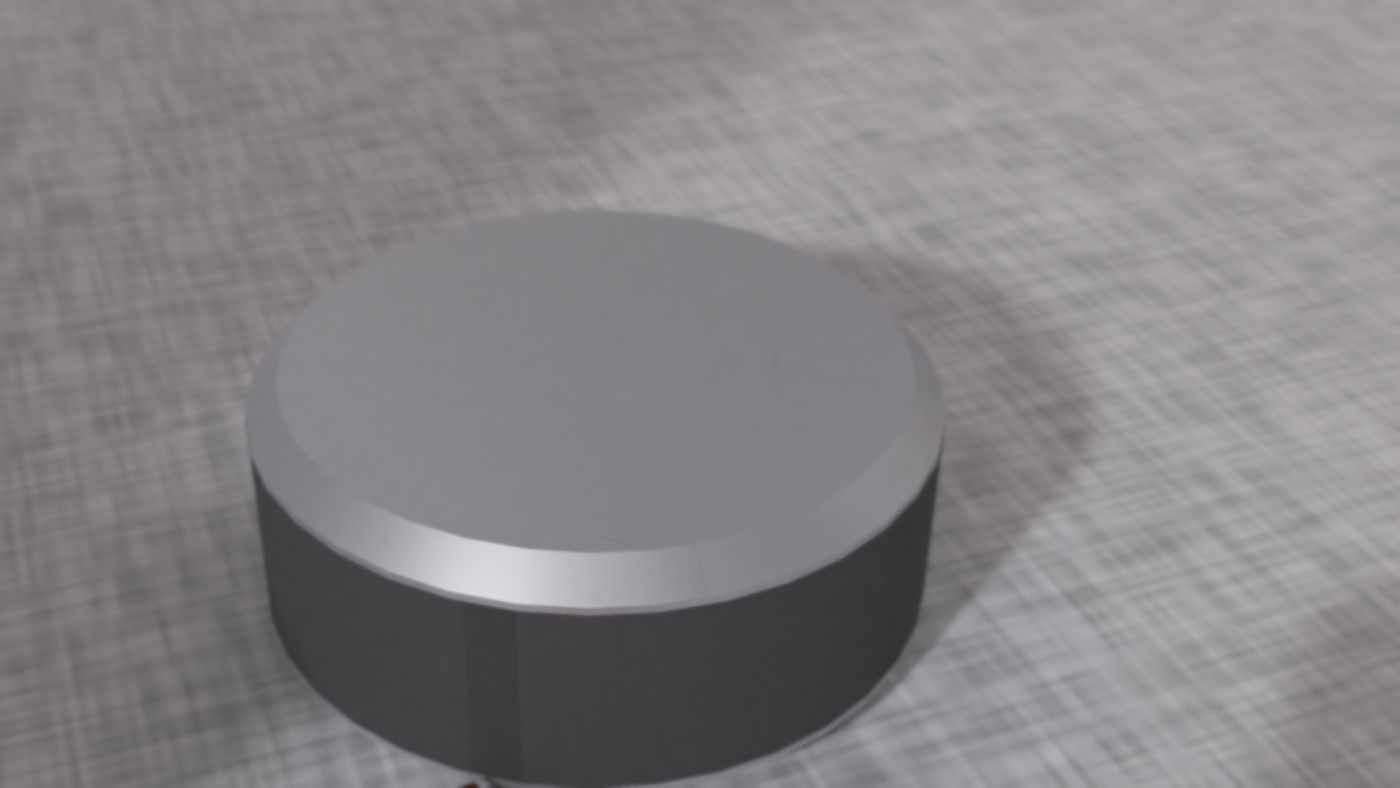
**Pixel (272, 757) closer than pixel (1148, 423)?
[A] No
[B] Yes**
[B] Yes

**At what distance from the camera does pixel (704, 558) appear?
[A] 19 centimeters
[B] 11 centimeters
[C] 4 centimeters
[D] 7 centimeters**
[A] 19 centimeters

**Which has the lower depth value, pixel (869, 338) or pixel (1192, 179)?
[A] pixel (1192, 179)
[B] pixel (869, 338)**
[B] pixel (869, 338)

